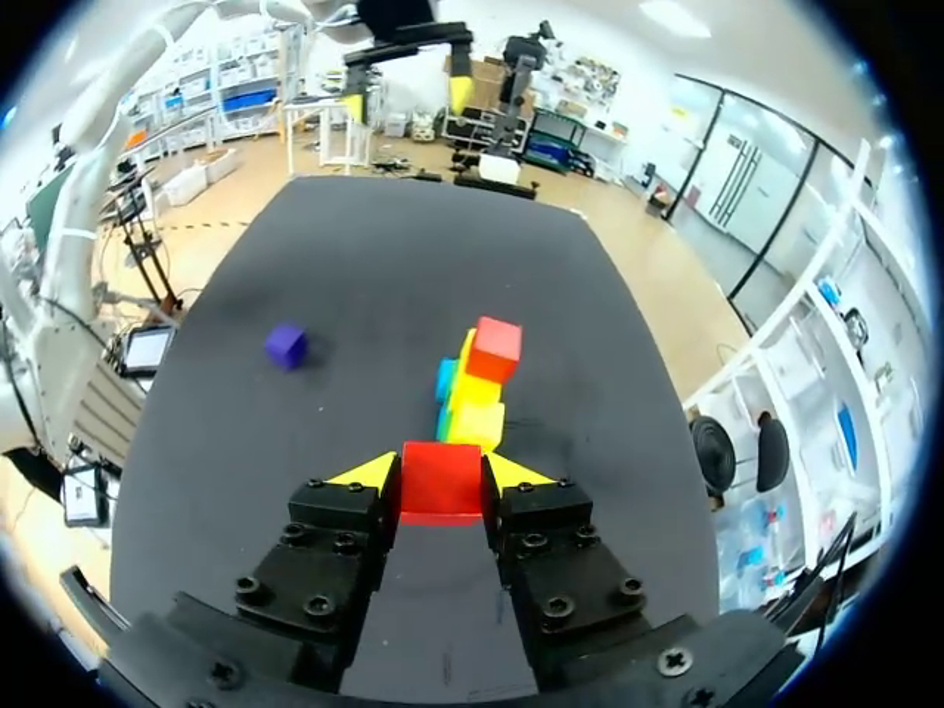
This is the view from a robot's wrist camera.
Set the gripper width for the red cube near x=496, y=345: how wide is it? Answer in cm.
3.1 centimeters
Estimate the distance between the camera and the yellow cube near x=477, y=424. Answer in cm.
19.1 centimeters
What is the distance between the camera and the purple cube near x=286, y=345? Answer in cm.
27.0 centimeters
